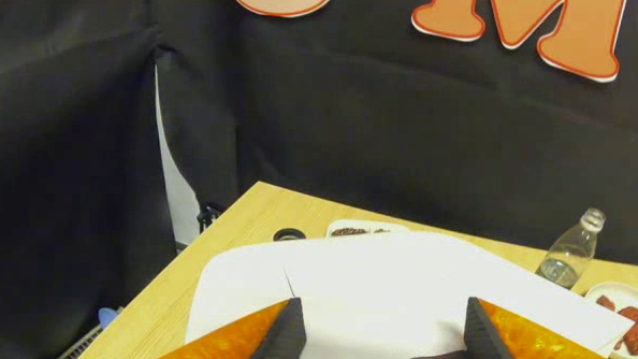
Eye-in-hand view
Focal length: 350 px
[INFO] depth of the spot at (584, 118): 43.7 centimeters
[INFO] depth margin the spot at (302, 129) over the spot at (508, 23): 27.9 centimeters
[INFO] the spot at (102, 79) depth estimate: 62.9 centimeters
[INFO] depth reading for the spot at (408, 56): 52.0 centimeters
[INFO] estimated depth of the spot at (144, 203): 90.7 centimeters
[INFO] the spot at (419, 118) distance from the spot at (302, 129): 24.3 centimeters
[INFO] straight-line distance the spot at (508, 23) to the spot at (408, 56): 17.8 centimeters
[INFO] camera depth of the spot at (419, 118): 57.1 centimeters
